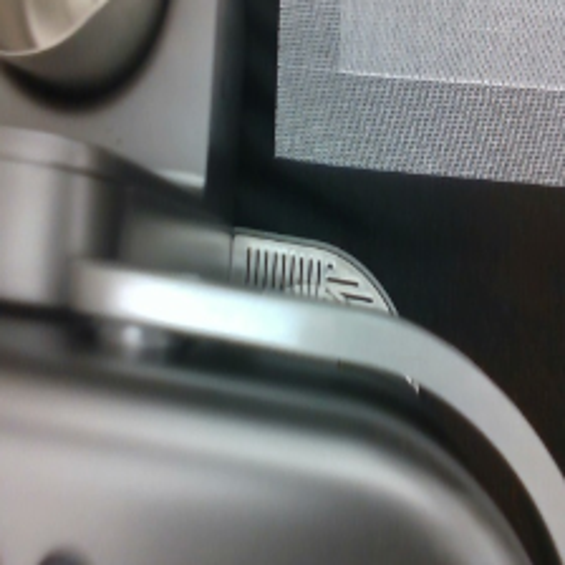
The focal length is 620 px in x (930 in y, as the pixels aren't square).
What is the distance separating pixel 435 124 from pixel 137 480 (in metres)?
0.341

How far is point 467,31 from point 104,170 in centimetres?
31.6

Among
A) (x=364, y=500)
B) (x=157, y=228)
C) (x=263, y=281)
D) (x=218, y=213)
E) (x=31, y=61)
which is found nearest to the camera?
(x=364, y=500)

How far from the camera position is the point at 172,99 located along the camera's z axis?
28.5 cm

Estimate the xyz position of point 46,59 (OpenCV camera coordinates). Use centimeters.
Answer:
(-9.9, -6.1, 25.4)

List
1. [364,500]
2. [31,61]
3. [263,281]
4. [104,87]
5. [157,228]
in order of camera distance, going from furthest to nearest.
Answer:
[263,281], [104,87], [31,61], [157,228], [364,500]

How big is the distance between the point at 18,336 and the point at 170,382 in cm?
3.6

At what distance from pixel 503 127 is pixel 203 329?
33.5 centimetres

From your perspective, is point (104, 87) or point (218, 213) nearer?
point (104, 87)

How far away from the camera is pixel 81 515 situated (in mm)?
113

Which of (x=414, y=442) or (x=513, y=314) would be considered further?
(x=513, y=314)

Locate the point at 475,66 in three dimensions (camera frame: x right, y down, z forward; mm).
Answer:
(122, -96, 415)

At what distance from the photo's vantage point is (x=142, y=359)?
0.421 feet

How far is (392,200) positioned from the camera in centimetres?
41.7

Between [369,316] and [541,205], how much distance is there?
12.81 inches

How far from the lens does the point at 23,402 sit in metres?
0.116

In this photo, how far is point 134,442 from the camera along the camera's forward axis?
114 millimetres

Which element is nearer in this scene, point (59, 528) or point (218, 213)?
point (59, 528)

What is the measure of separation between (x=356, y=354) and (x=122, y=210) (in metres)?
0.079

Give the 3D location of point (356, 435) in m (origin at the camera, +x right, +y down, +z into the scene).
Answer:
(0.012, 0.019, 0.115)

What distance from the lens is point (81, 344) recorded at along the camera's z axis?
5.19 inches

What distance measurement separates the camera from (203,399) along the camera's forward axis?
0.118 meters

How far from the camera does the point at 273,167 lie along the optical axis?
417 millimetres
